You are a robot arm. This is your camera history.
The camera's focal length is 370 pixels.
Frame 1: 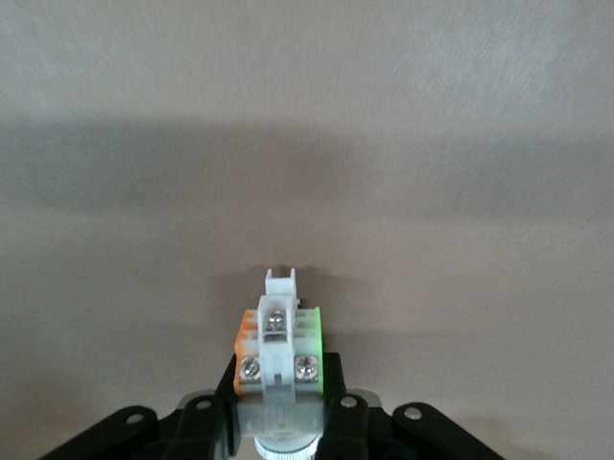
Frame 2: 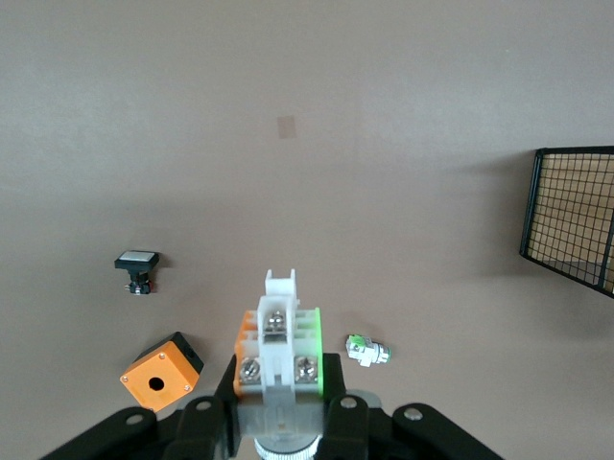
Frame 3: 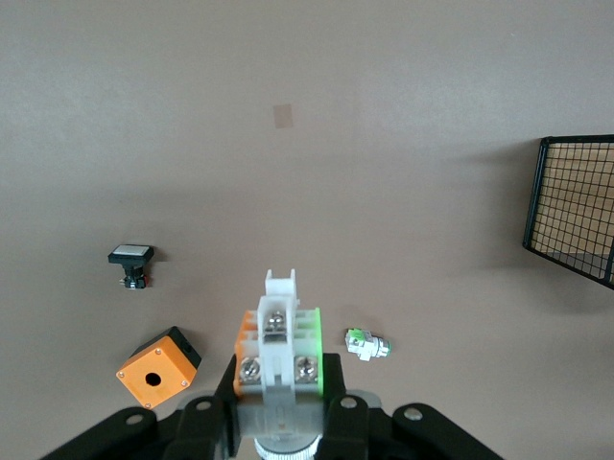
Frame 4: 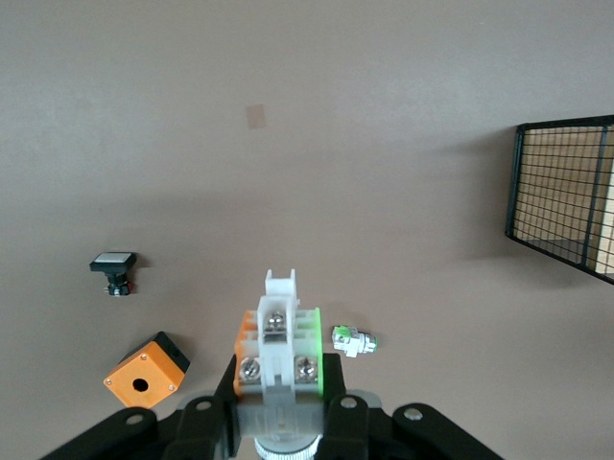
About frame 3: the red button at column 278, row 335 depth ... 0.126 m
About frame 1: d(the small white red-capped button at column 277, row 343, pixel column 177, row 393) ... 0.078 m
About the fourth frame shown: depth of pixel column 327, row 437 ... 0.094 m
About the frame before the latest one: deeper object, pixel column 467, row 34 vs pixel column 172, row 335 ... Pixel column 172, row 335
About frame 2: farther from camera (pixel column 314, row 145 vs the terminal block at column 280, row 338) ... Pixel column 314, row 145
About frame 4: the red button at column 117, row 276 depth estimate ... 0.516 m
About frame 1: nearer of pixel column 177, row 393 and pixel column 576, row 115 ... Pixel column 576, row 115
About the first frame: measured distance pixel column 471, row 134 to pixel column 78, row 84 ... 0.138 m
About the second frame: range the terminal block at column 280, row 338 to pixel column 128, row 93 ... 0.486 m
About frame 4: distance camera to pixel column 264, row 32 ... 0.462 m
